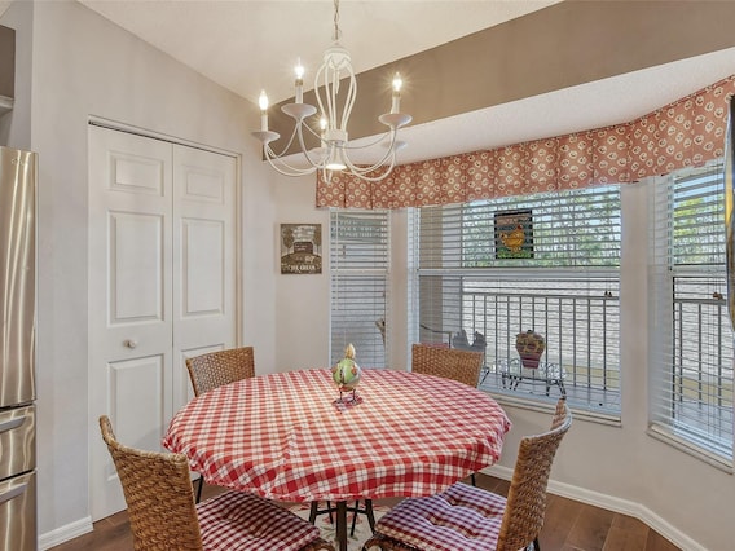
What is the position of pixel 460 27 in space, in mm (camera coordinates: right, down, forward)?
(460, -1241, 2156)

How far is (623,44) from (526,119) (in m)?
0.56

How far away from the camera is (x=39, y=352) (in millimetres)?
1985

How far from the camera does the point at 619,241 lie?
2521 millimetres

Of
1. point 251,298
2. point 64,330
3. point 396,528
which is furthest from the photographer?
point 251,298

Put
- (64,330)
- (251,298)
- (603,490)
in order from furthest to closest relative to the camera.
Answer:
(251,298) > (603,490) > (64,330)

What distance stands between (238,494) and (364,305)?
198 cm

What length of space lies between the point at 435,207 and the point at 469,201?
1.25 ft

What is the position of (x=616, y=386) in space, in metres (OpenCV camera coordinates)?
(1.46, 0.65, 2.56)

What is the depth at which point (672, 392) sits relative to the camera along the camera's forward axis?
7.57ft

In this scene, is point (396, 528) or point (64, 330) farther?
point (64, 330)

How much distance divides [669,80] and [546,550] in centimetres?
220

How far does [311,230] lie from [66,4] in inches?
74.9

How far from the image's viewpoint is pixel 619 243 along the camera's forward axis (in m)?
2.52

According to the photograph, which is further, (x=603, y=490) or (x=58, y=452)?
(x=603, y=490)

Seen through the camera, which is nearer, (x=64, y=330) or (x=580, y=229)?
(x=64, y=330)

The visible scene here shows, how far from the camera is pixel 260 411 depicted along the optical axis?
161 cm

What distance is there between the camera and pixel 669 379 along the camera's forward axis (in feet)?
7.68

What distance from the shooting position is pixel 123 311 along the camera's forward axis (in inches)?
93.7

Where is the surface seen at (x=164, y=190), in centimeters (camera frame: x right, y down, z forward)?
(-124, -52, 256)

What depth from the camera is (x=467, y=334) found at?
10.3ft

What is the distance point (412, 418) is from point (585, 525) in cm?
146

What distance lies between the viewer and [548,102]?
2.10 m
